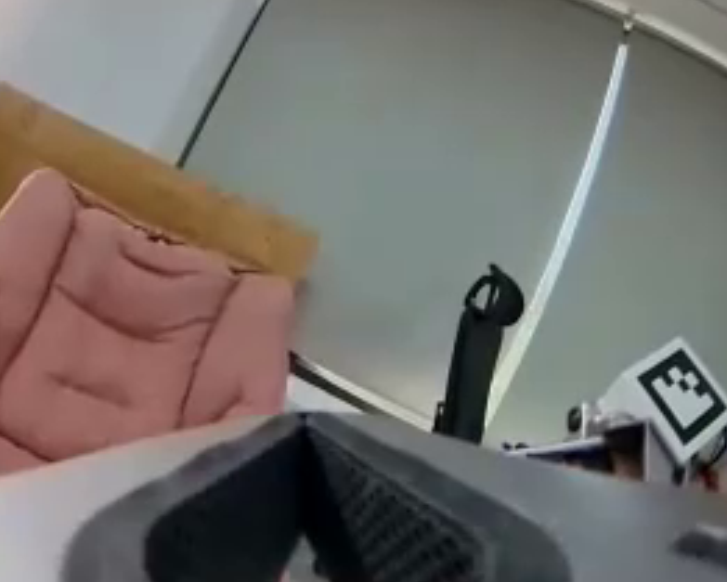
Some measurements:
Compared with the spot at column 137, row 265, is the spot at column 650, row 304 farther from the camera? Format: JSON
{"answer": true}
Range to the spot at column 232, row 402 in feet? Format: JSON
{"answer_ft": 2.5}
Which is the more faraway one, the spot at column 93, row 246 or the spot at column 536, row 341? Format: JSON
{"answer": "spot at column 536, row 341"}
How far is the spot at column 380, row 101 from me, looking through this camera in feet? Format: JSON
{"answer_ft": 5.7}
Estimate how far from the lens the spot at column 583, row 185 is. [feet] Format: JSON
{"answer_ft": 5.6}
